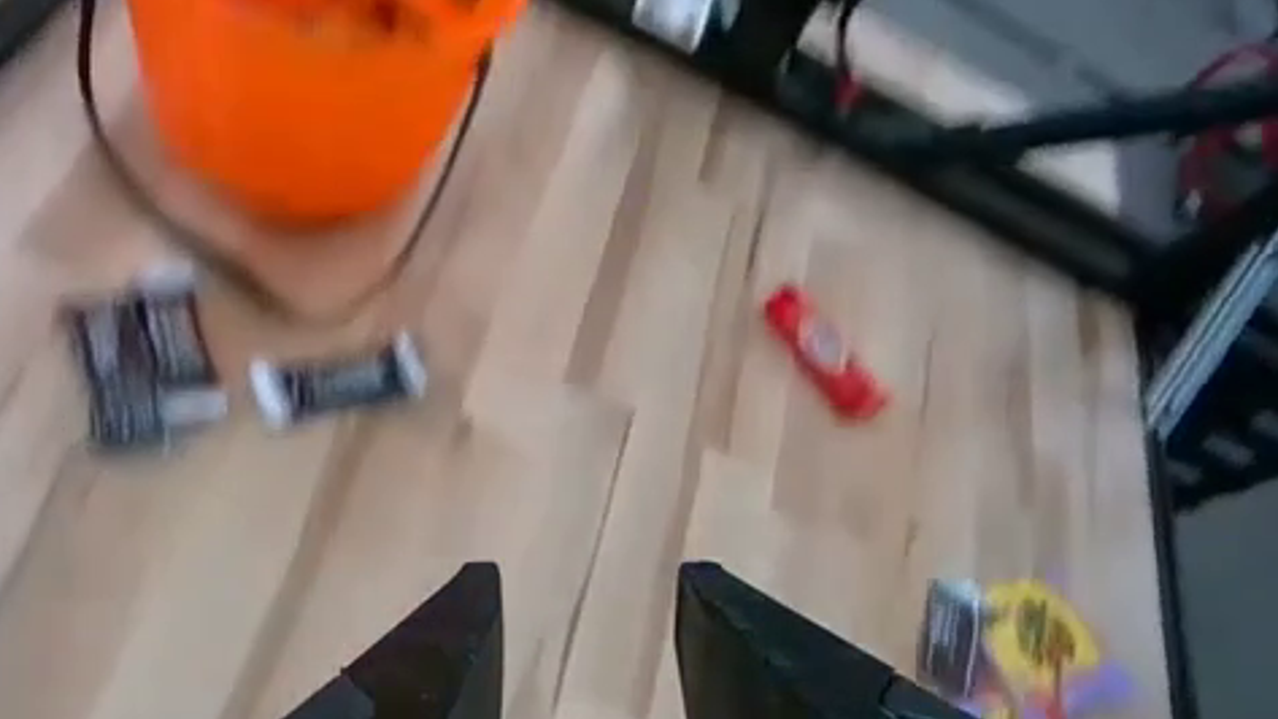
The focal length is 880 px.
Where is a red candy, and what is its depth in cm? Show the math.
Pixel: (849, 387)
Edges: (774, 292), (871, 415)
Span in pixels = sqrt((871 - 774)^2 + (415 - 292)^2) = 157 px
True span: about 9.3 cm
Depth = focal length * true span / span in pixels = 880 * 9.3 / 157 = 52.1 cm
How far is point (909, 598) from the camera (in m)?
0.478
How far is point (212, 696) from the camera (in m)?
0.345
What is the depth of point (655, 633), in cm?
42.0
